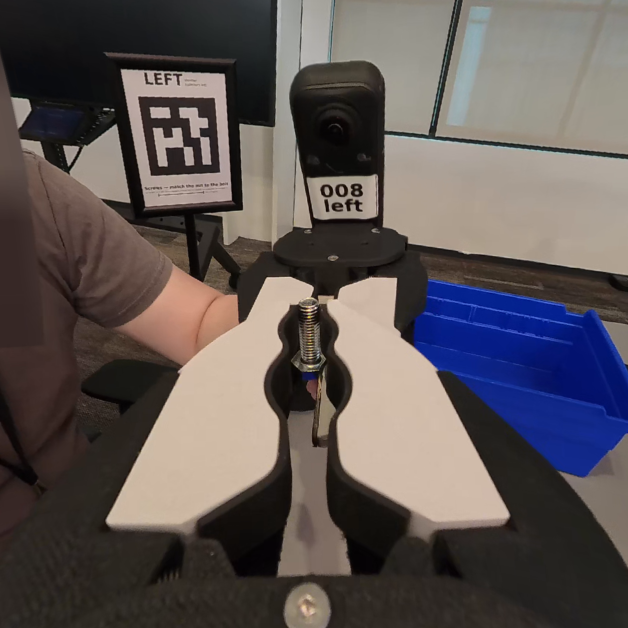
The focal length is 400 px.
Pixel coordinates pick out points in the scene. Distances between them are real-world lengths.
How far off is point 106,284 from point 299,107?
339 millimetres

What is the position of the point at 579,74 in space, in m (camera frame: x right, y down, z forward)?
(1.514, -1.361, 2.357)

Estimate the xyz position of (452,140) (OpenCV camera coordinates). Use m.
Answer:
(0.888, -1.109, 2.639)

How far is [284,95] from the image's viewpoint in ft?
8.06

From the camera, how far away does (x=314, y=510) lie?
36.8 centimetres

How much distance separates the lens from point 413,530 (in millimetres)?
63

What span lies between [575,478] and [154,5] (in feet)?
5.35

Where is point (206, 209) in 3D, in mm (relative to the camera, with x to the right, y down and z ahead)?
(-256, -246, 970)

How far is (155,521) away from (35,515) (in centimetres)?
2.0

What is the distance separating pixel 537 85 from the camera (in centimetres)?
242.7

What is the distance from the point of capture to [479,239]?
9.368 feet

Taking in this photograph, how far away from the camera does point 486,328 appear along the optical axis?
57.7cm

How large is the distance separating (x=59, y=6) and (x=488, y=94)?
2236mm

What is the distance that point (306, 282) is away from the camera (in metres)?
0.21

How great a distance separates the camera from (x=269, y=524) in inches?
2.87

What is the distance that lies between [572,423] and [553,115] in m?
2.73

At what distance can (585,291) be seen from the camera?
257.3 cm
